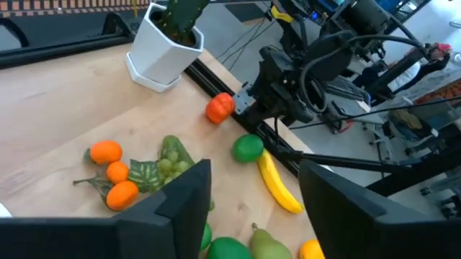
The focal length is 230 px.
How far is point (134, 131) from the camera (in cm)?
44.7
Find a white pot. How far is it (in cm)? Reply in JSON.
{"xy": [159, 58], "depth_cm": 46.8}
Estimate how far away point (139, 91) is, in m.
0.51
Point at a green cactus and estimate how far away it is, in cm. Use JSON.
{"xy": [181, 14], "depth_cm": 44.3}
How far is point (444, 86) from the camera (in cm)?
408.1
